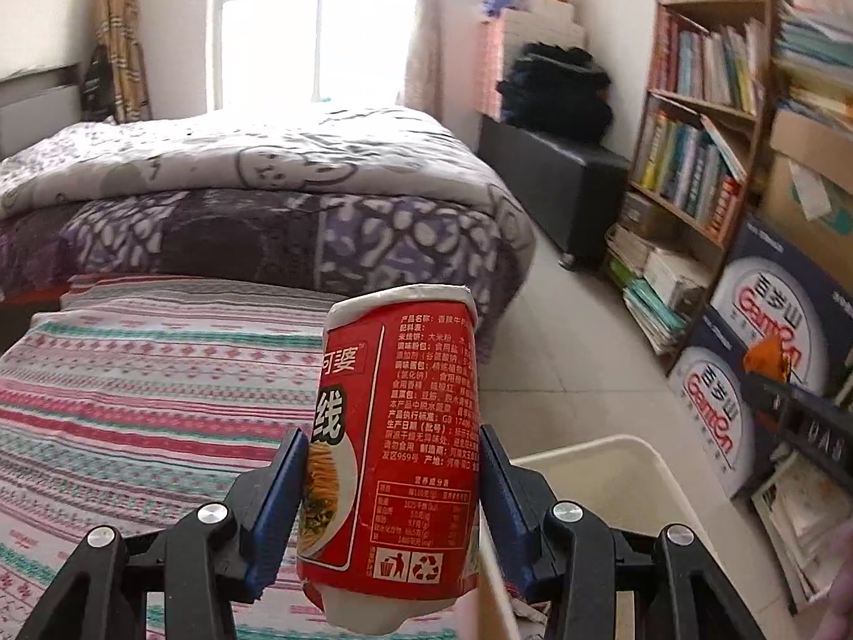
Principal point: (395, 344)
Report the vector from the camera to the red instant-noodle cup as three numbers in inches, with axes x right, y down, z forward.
(0.1, 1.1, 3.9)
